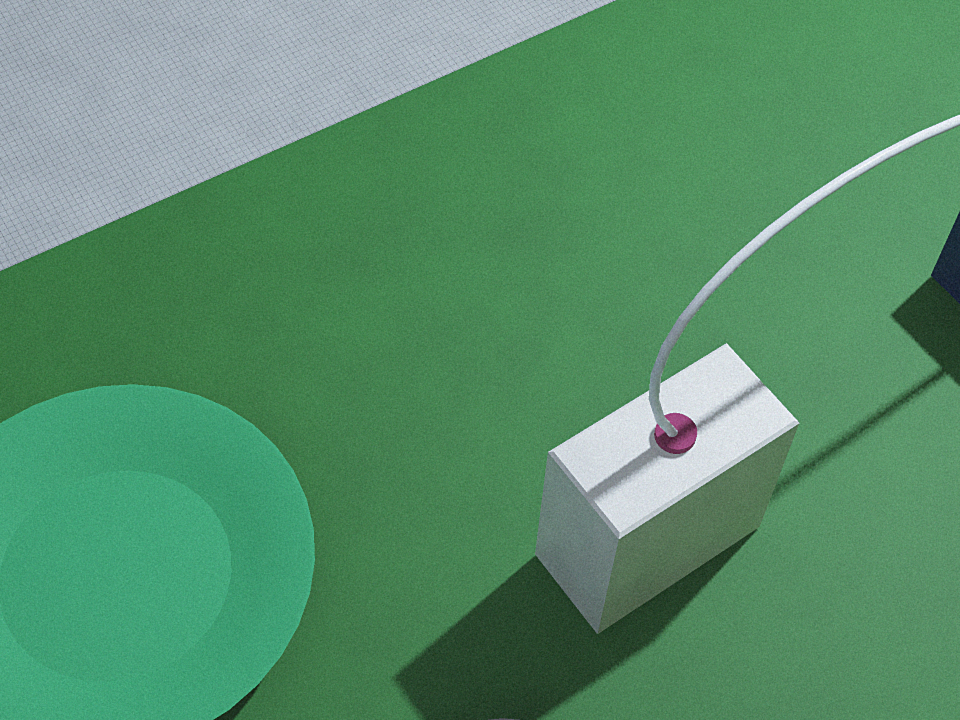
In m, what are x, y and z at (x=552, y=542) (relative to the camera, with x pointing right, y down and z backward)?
(0.041, 0.102, -0.910)

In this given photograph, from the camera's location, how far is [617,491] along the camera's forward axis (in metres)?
0.831

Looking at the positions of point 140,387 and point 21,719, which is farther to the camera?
point 140,387

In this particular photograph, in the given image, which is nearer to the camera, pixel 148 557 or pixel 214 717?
pixel 214 717

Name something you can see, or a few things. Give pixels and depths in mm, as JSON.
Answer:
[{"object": "plate", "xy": [144, 557], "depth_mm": 937}]

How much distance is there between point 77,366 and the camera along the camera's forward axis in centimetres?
101.0

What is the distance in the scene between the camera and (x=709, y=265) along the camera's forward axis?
1064 mm

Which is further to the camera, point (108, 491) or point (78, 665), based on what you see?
point (108, 491)

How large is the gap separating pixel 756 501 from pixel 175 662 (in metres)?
0.337

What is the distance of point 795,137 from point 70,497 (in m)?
0.542

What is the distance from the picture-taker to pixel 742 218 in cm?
108.5

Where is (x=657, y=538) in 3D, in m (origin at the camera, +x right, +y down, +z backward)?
(0.093, 0.094, -0.857)

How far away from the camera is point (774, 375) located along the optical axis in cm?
102.0

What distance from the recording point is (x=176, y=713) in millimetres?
875

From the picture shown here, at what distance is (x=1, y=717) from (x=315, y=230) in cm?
37.2

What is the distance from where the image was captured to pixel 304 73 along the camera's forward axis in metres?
2.228

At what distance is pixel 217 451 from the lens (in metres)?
0.965

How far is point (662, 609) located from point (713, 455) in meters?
0.131
